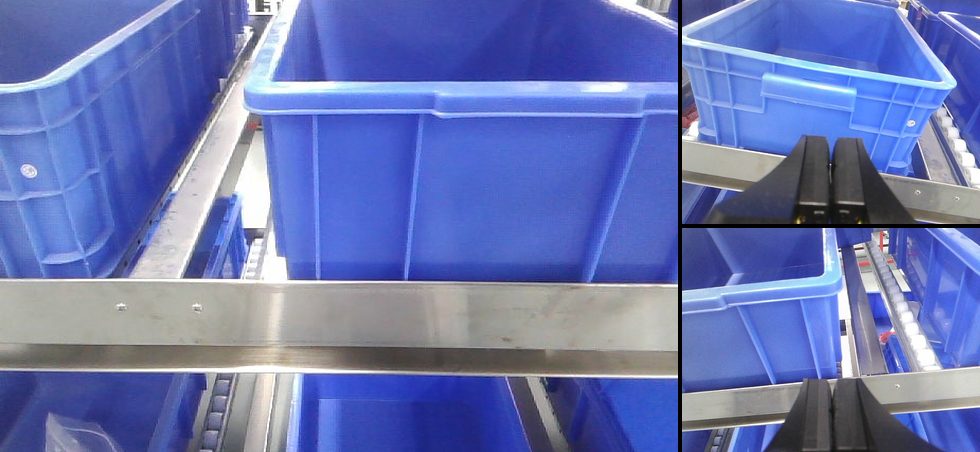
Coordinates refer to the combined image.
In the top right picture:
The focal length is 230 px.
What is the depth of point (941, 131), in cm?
48.0
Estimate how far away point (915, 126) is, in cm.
29.3
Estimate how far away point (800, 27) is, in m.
0.636
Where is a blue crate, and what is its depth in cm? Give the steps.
Position in the image: (812, 74)
Endpoints: (692, 88), (953, 88)
Apparent span = 953 - 692 = 261 px
Real span ≈ 31.4 cm
Depth = focal length × real span / apparent span = 230 × 31.4 / 261 = 27.7 cm
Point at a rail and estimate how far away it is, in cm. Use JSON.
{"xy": [943, 191], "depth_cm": 32.6}
